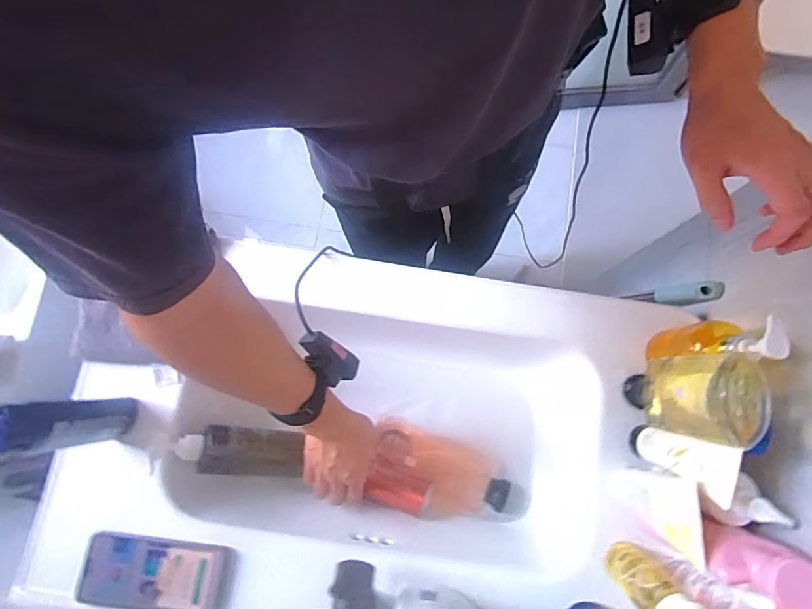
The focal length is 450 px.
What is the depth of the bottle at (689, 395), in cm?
48.1
